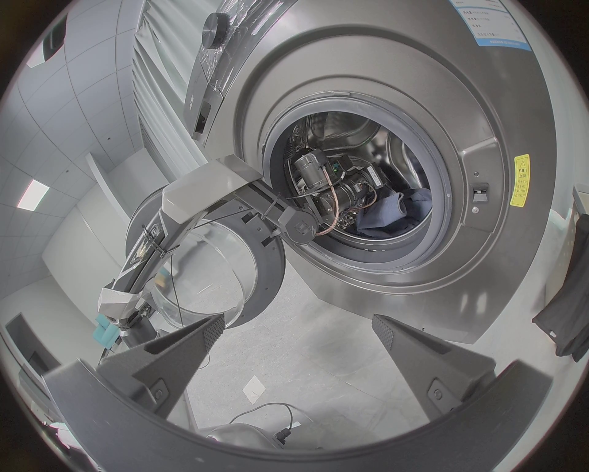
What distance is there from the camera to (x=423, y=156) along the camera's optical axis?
124 millimetres

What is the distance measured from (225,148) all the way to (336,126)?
0.328m

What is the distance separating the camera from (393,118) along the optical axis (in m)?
0.118

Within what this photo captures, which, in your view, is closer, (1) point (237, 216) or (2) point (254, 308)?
(1) point (237, 216)

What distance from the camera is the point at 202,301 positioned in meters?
0.414

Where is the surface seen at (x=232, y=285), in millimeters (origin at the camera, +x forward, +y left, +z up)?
(422, 177, -141)

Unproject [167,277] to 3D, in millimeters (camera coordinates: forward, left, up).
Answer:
(354, 346, -112)

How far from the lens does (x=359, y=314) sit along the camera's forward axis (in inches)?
20.36

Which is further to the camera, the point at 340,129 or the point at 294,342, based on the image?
the point at 294,342

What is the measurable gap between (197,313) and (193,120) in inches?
20.83

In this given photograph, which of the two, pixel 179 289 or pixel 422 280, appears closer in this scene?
pixel 422 280

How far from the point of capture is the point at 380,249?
12.82 inches

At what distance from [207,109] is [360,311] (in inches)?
27.49

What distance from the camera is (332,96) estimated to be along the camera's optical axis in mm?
137

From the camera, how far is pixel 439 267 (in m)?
0.195

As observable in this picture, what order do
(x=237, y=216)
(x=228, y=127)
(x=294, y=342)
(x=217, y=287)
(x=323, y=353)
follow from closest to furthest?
(x=228, y=127), (x=237, y=216), (x=217, y=287), (x=323, y=353), (x=294, y=342)

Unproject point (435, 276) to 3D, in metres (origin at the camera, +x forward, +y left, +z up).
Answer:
(0.210, -0.238, -0.069)

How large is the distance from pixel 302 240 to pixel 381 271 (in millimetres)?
174

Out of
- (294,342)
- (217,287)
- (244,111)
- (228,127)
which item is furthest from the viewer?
(294,342)

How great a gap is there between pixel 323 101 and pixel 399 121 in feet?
0.281

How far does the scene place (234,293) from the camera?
0.433 m

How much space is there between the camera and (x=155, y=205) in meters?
0.289

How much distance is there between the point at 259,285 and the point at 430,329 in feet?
1.613
